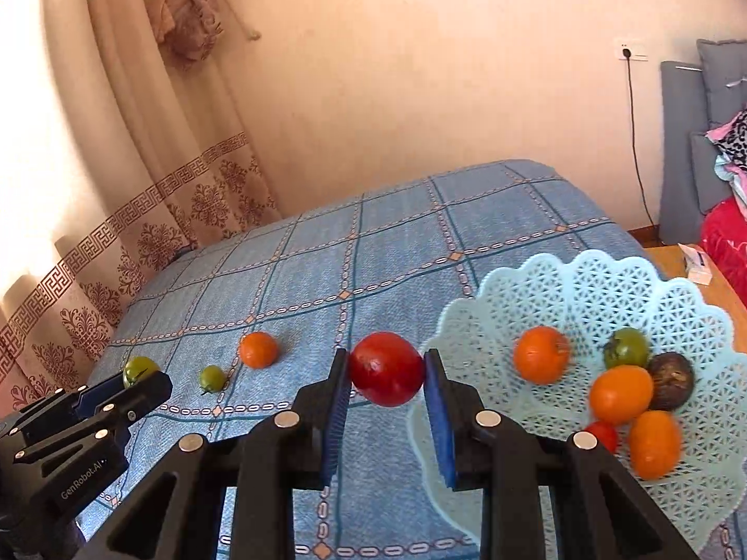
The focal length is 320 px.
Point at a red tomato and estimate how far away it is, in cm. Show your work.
Location: (386, 369)
Edge pixels: (356, 344), (415, 393)
Apparent size = sqrt((415 - 356)^2 + (393 - 344)^2) = 77 px
True size ≈ 2.9 cm
Depth = focal length * true size / apparent size = 320 * 2.9 / 77 = 12.1 cm
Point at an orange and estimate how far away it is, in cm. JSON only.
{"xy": [543, 350], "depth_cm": 17.7}
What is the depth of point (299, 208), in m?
1.251
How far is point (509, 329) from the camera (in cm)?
20.9
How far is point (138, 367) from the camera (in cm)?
14.7
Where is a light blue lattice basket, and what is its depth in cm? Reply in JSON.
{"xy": [592, 296], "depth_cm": 20.4}
